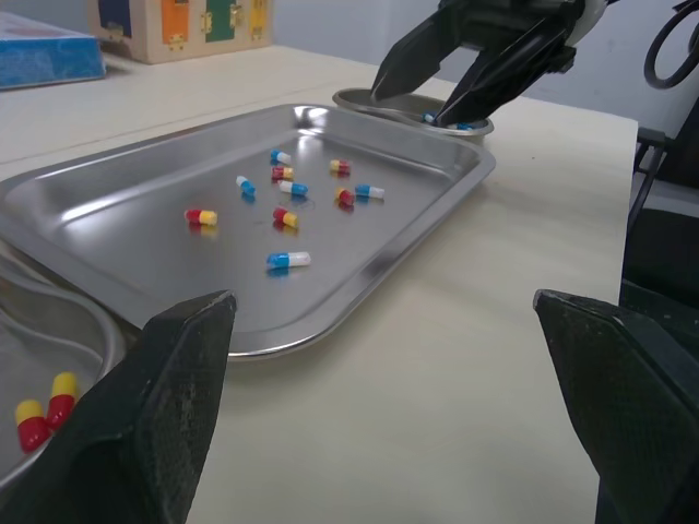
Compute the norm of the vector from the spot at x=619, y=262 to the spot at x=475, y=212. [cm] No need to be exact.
Roughly 10 cm.
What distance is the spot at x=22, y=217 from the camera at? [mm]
Roughly 217 mm.
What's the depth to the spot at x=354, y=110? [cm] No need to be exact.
Roughly 45 cm.
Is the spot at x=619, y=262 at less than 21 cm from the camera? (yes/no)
No.
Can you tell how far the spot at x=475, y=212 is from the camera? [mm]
Roughly 311 mm.
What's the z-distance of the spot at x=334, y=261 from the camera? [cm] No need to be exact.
Roughly 24 cm.
